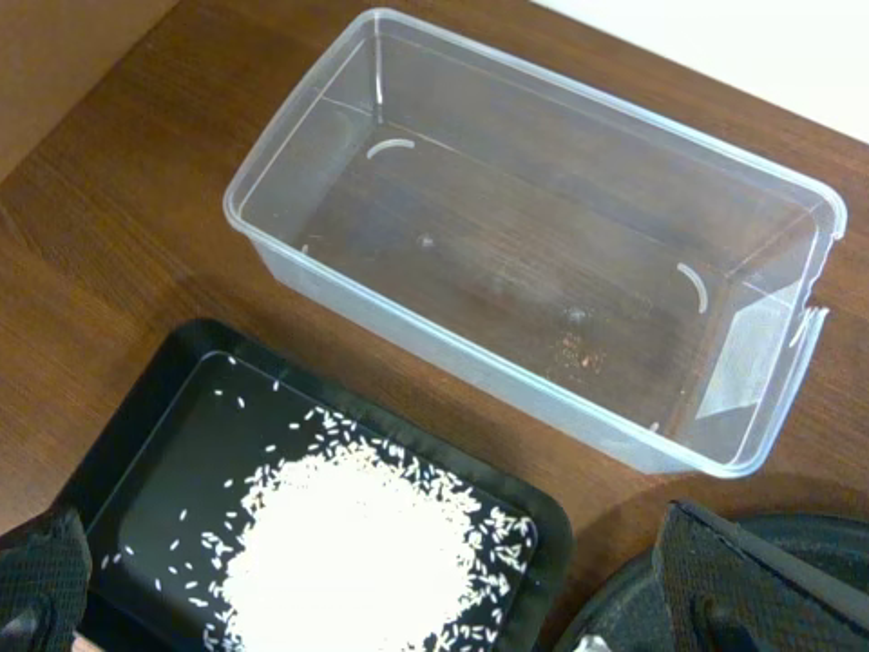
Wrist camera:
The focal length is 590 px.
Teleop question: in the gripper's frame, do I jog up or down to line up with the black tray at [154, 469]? Down.
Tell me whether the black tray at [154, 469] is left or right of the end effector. Left.
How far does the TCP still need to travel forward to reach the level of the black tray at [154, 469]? 9.1 inches.
